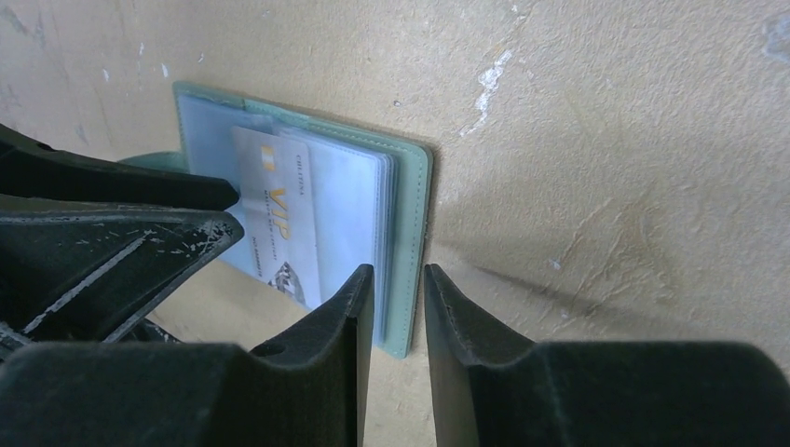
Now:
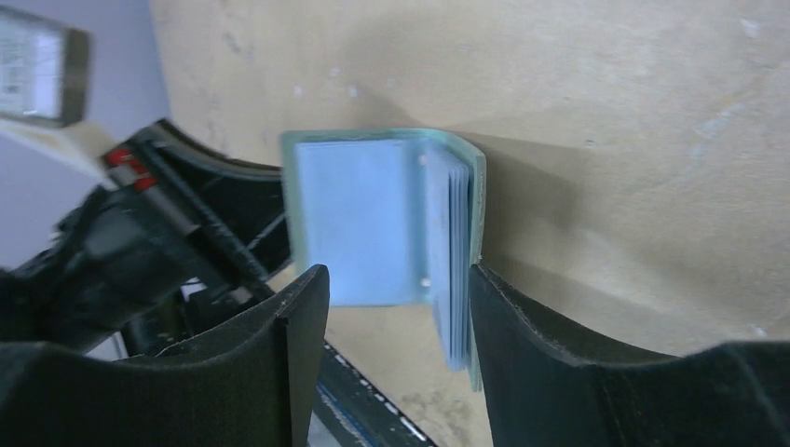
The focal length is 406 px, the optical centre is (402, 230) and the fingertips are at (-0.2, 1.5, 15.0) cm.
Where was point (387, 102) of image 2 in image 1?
[202, 80]
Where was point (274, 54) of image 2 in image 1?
[68, 32]
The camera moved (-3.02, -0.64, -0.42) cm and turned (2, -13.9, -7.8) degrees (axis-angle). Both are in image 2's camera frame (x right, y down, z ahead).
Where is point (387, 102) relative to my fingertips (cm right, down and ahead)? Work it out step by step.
Match in image 1: (202, 80)
Lens distortion: small
With the camera's turn undone = (202, 80) rotated by (-2, 13.9, 7.8) degrees = (333, 90)
Parallax in x = 333 − 387 = -54 px
Pixels from centre = 333 − 402 = -69 px
Depth = (focal length × move right − pixels from centre × move ahead) ÷ parallax = (406 × (-3.02) − (-69) × (-0.42)) ÷ (-54) = (-1226.12 − 28.98) ÷ (-54) = -1255.1 ÷ (-54) = 23.2 cm
Right of the camera = (x − centre x) × depth ÷ focal length = (387 − 402) × 23.2 ÷ 406 = -0.9 cm
Down from the camera = (y − centre y) × depth ÷ focal length = (102 − 230) × 23.2 ÷ 406 = -7.3 cm
From the fingertips = (right, down, depth) − fingertips = (-0.9, -7.3, 23.2) − (-0.2, 1.5, 15.0) = (-0.7, -8.8, 8.2) cm
Is that point where the fingertips would close? no
